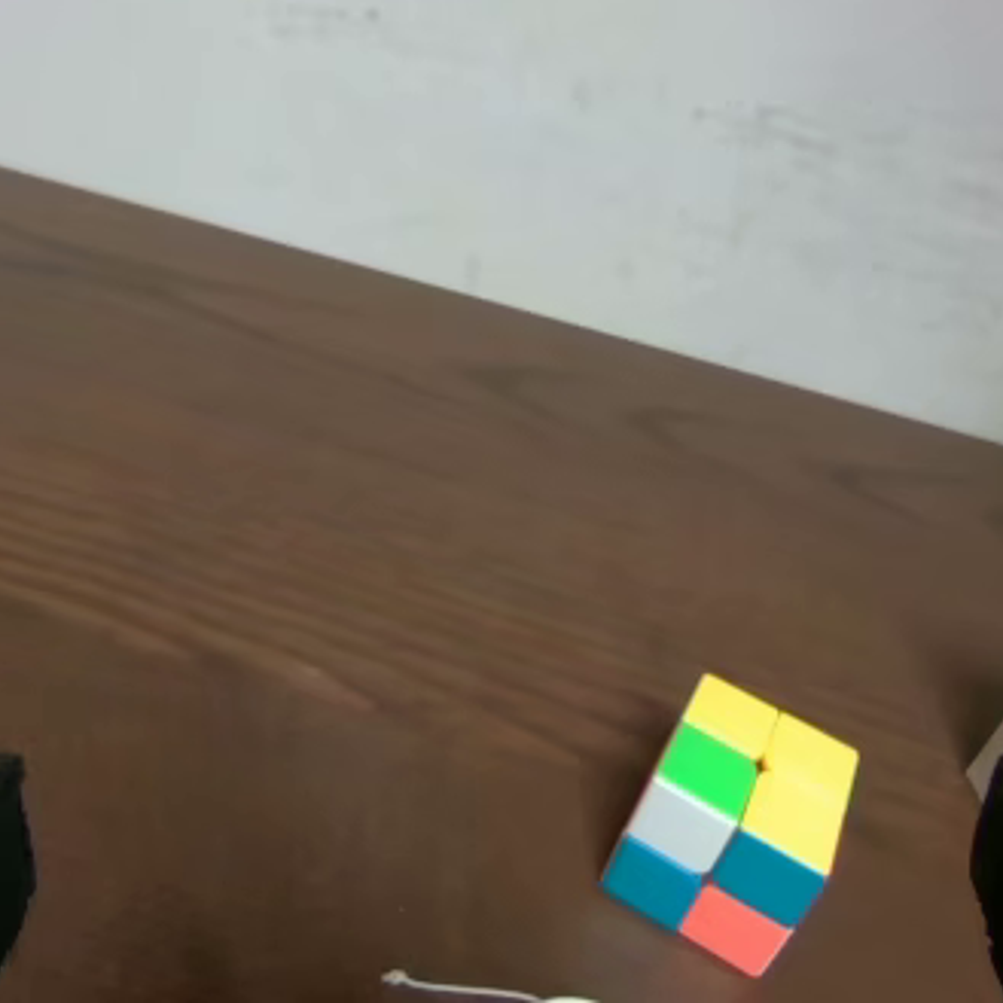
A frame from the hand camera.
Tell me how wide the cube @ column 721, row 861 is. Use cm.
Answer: 4.9
